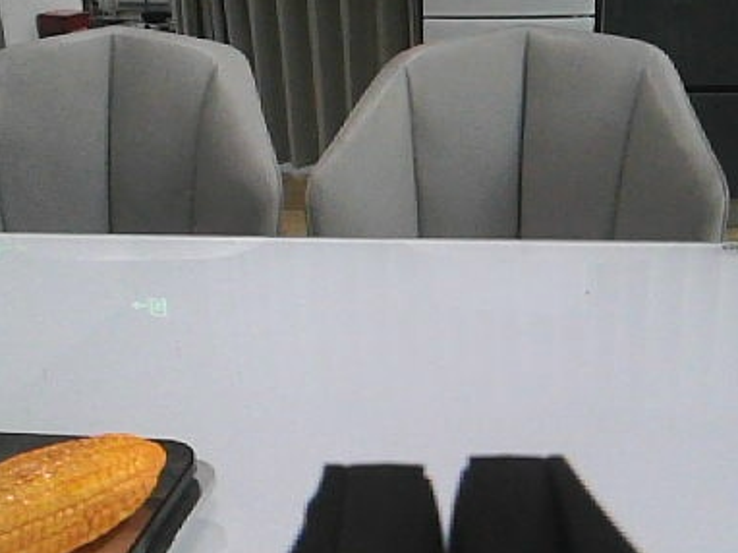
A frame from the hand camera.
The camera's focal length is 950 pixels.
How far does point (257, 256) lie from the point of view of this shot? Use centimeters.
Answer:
87.5 centimeters
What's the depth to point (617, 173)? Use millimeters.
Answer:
1095 millimeters
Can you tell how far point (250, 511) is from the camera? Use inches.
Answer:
19.1 inches
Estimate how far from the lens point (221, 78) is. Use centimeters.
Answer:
119.0 centimeters
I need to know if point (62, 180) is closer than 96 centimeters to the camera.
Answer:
no
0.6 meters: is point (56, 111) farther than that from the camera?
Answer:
yes
